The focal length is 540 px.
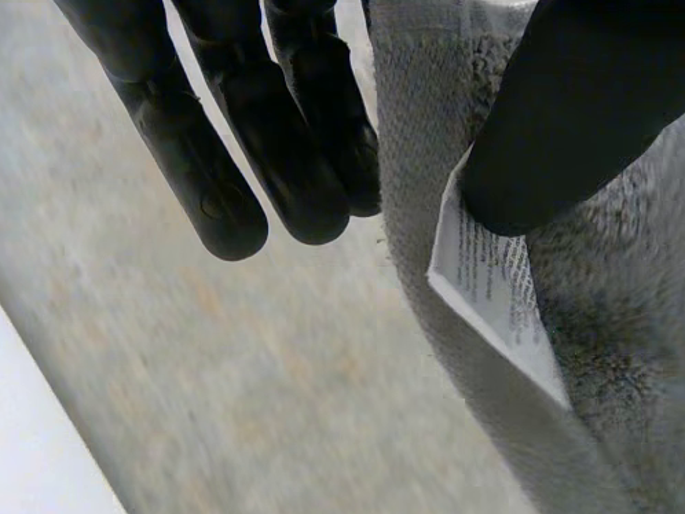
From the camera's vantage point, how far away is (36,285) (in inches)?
28.82

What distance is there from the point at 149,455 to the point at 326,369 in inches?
9.59

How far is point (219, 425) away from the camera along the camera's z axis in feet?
2.273

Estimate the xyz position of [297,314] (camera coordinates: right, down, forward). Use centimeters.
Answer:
(-5.7, 7.4, 71.3)

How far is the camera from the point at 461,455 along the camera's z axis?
2.215 ft

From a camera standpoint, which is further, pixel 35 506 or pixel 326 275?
pixel 326 275

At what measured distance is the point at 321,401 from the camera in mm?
693

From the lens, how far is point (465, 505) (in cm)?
66.5

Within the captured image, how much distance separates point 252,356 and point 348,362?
12.4 cm

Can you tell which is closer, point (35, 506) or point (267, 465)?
point (35, 506)

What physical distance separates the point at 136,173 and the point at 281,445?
0.411 meters

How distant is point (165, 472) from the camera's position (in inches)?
26.99

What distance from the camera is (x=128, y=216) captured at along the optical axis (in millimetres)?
743

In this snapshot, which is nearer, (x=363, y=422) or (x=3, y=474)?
(x=3, y=474)

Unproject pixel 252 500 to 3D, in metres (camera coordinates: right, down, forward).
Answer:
(-0.110, 0.301, 0.676)

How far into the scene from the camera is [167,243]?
734mm

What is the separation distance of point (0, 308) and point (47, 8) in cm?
43.4

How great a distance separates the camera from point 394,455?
67.8 centimetres

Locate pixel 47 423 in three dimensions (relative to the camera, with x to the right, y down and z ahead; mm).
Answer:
(-350, 199, 666)

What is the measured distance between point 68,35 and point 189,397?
0.545m

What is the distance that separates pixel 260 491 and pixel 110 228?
0.394 m
